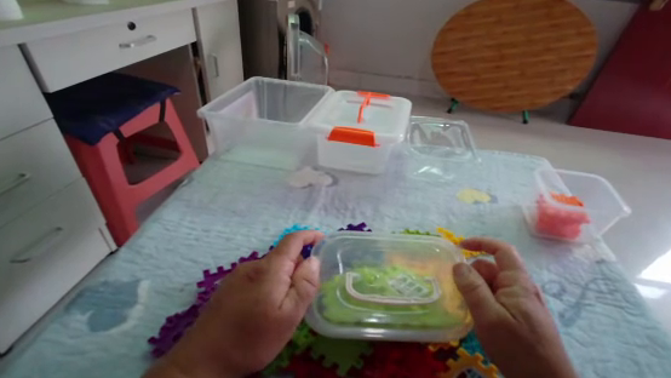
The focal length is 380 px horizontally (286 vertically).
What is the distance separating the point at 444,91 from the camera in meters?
2.04

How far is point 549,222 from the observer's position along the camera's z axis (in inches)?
20.09

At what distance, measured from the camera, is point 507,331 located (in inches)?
11.15

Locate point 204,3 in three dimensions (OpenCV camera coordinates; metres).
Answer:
(-0.376, -0.699, 0.987)

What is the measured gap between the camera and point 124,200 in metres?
1.03

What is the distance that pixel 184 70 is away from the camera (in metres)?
1.10

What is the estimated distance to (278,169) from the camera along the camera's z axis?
0.62m

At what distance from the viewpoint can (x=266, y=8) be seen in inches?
50.16

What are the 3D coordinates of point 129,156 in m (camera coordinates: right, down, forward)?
(-0.731, -0.164, 1.400)

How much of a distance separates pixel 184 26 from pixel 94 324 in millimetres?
939

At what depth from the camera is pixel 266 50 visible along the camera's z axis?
144.1 centimetres

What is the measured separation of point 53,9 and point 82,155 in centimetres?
40.5

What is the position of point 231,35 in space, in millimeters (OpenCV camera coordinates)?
(-356, -691, 1195)

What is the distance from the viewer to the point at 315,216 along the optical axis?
53.4cm

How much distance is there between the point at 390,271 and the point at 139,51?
861 millimetres
